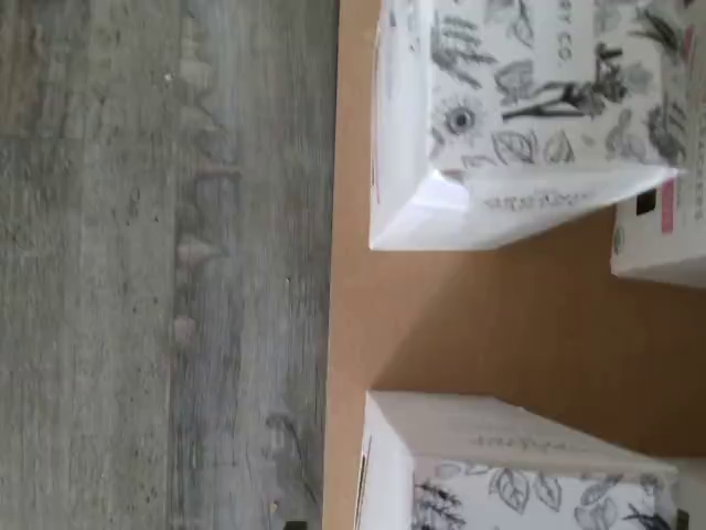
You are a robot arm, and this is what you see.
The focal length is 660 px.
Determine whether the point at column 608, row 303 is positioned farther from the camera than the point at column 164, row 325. no
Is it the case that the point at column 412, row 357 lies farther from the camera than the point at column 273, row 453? no
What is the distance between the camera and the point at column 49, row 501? 385 millimeters
